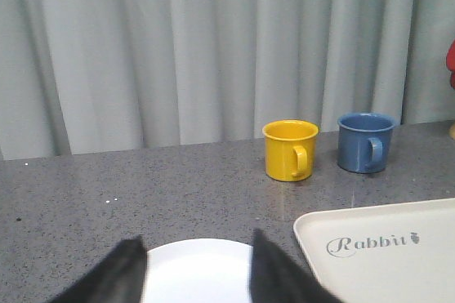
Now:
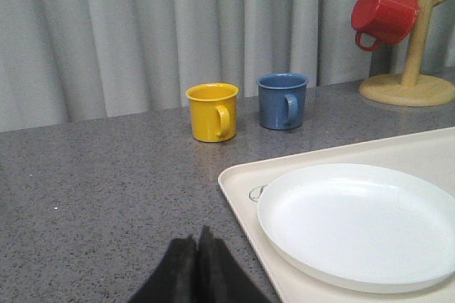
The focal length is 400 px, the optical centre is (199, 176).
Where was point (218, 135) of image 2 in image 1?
[293, 175]
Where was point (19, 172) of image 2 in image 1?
[96, 198]
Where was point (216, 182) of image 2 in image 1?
[291, 228]
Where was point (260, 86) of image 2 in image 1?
[341, 126]
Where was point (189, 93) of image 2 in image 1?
[266, 130]
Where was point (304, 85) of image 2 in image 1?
[390, 129]
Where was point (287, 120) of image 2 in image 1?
[370, 164]
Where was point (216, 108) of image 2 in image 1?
[294, 148]
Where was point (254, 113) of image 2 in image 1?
[332, 151]
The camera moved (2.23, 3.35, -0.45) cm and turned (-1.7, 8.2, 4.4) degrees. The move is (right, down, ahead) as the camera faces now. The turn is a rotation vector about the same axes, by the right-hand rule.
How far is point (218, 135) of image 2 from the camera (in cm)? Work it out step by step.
In image 1: (293, 175)
Lens distortion: small
With the camera's turn undone = (293, 175) rotated by (1.7, -8.2, -4.4) degrees = (233, 158)
Disparity in y = 158 - 135 = 23 px
Pixels from centre = 158 - 176 = -18 px
Depth = (focal length * move down - pixels from centre * move ahead) / disparity = (400 * 3.35 - (-18) * (-0.45)) / 23 = (1340 - 8.1) / 23 = 1331.9 / 23 = 57.9 cm
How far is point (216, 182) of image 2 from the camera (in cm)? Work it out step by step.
In image 1: (291, 228)
Lens distortion: small
With the camera's turn undone = (291, 228) rotated by (1.7, -8.2, -4.4) degrees = (235, 210)
Disparity in y = 210 - 182 = 28 px
Pixels from centre = 210 - 176 = 34 px
Depth = (focal length * move down - pixels from centre * move ahead) / disparity = (400 * 3.35 - 34 * (-0.45)) / 28 = (1340 - (-15.3)) / 28 = 1355.3 / 28 = 48.4 cm
